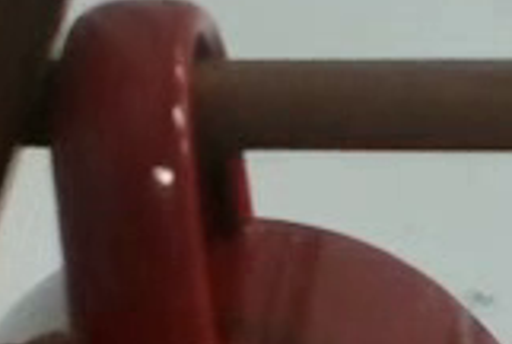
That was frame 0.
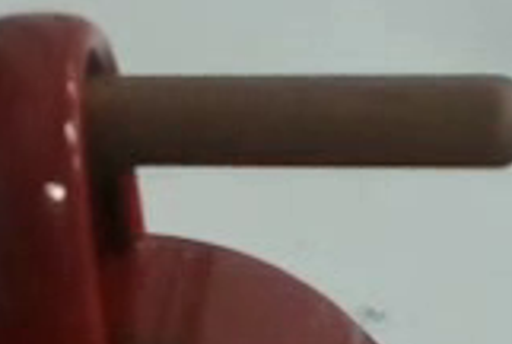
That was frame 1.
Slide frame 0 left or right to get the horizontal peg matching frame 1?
left
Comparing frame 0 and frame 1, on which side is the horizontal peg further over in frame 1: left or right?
left
